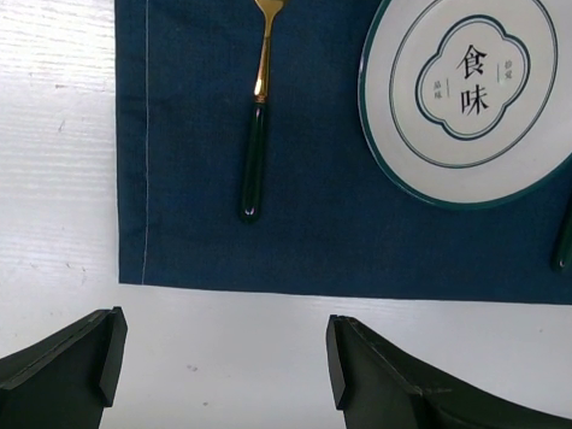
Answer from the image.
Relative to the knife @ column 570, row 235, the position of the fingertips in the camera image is lower.
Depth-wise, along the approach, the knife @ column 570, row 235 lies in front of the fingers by 180 mm.
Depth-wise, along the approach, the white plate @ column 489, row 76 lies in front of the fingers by 223 mm.
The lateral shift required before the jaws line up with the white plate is 172 mm right.
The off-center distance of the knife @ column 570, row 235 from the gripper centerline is 266 mm right.
